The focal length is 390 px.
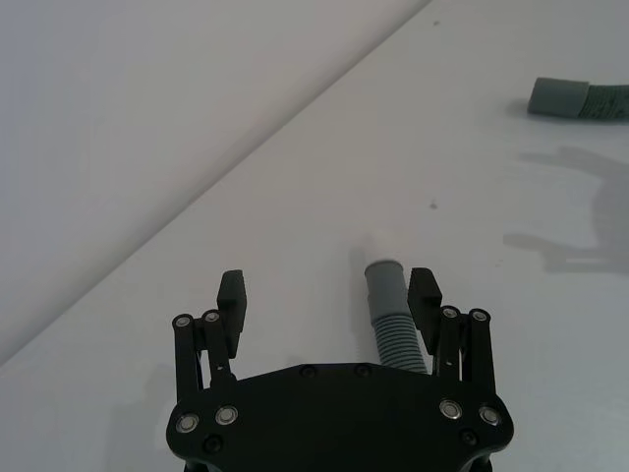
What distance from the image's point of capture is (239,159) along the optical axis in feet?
1.190

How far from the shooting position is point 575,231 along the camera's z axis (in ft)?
0.913

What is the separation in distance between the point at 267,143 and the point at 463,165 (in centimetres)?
16.9

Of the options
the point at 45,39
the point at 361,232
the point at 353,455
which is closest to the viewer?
the point at 353,455

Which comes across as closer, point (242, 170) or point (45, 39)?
point (45, 39)

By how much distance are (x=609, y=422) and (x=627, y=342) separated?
5.5cm

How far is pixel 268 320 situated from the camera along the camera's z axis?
9.48 inches

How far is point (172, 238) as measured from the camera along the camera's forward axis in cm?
27.2

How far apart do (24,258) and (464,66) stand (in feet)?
1.408

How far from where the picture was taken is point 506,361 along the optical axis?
0.218 meters

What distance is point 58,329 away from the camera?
0.740 ft

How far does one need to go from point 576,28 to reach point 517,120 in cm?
18.6

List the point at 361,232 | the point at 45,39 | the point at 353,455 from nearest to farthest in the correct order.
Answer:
the point at 353,455 → the point at 45,39 → the point at 361,232

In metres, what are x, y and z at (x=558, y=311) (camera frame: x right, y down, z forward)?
(0.154, 0.046, 0.241)

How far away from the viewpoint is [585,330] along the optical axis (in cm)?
23.3

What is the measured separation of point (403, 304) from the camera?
0.221 m

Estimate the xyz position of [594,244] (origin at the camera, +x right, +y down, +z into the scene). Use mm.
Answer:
(199, 5, 271)

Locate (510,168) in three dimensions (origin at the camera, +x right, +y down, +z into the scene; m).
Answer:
(0.163, -0.057, 0.318)

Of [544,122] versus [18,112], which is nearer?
[18,112]

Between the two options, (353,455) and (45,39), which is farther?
(45,39)

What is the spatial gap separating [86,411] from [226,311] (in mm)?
121

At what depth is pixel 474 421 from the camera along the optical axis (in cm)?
8.9

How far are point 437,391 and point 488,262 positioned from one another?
0.191m
